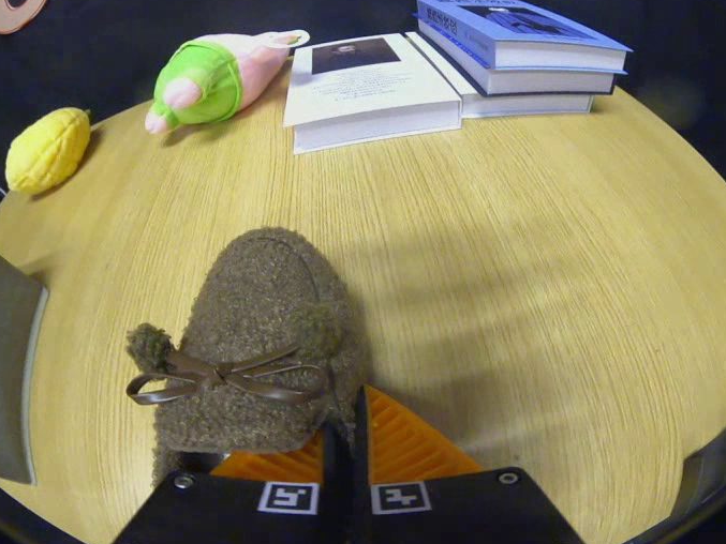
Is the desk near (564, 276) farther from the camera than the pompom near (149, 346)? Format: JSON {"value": true}
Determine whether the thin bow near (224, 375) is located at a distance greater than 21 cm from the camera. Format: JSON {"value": false}
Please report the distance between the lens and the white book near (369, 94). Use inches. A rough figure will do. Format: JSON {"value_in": 12}
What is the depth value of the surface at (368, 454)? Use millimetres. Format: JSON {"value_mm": 97}
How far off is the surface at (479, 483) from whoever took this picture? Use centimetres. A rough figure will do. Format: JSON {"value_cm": 7}
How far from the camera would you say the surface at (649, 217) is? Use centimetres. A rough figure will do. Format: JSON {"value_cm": 22}
